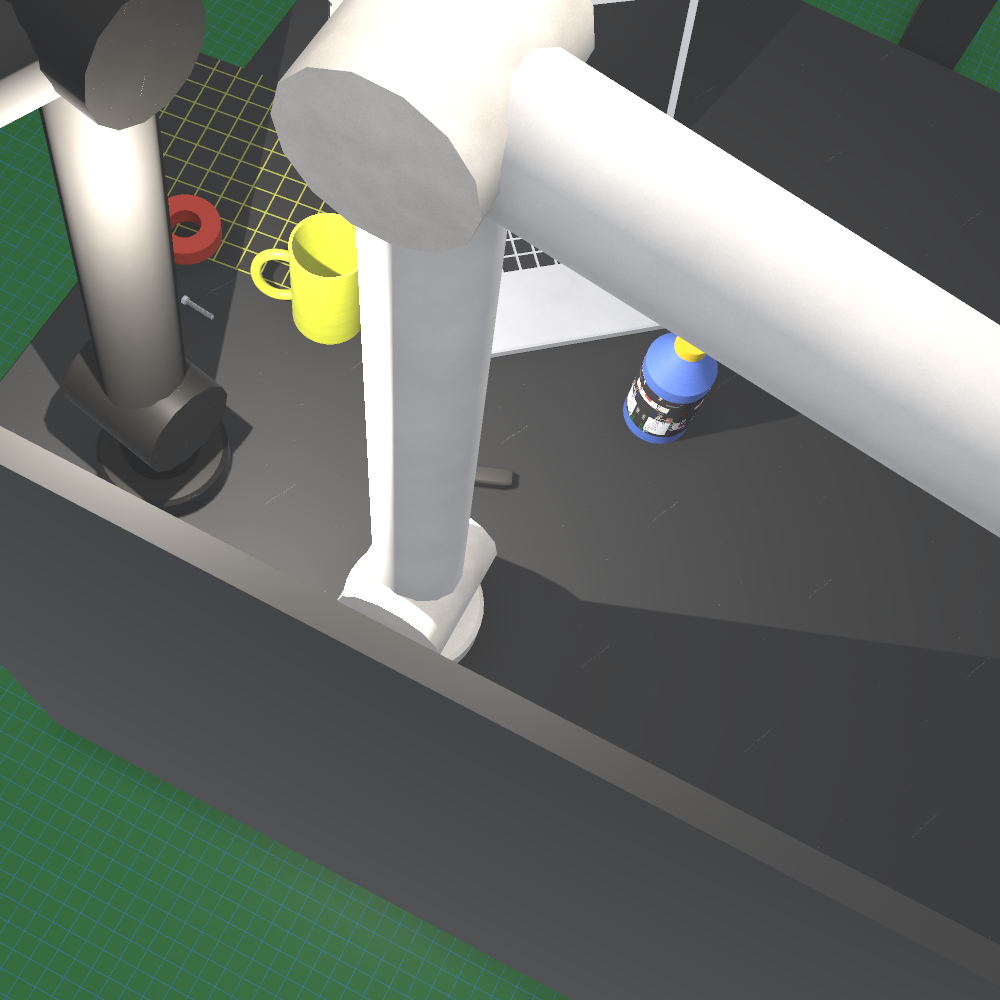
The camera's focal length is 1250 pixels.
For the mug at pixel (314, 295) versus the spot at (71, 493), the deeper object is the mug at pixel (314, 295).
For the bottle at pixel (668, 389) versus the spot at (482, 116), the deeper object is the bottle at pixel (668, 389).
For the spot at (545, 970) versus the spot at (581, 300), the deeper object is the spot at (545, 970).
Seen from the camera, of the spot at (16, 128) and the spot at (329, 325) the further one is the spot at (16, 128).
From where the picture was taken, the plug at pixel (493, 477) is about 1166 millimeters away.
